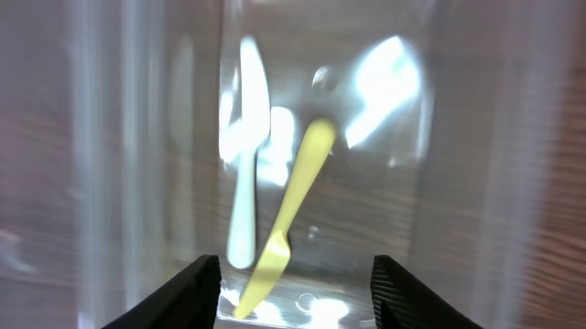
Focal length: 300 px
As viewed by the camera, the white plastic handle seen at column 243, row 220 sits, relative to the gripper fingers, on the left.
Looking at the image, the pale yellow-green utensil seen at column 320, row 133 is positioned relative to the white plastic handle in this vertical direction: up.
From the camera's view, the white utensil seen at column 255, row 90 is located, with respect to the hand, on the left.
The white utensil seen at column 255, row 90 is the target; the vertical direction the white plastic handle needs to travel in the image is up.
